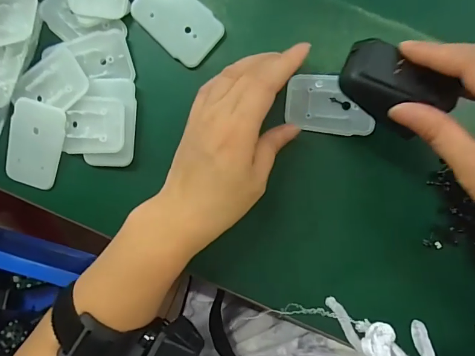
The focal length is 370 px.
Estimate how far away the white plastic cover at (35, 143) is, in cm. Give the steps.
Edge pixels: (43, 103), (26, 184)
Actual size ≈ 6.6 cm
Apparent size = sqrt((43 - 26)^2 + (184 - 103)^2) = 83 px
Depth = focal length * actual size / apparent size = 370 * 6.6 / 83 = 29.4 cm
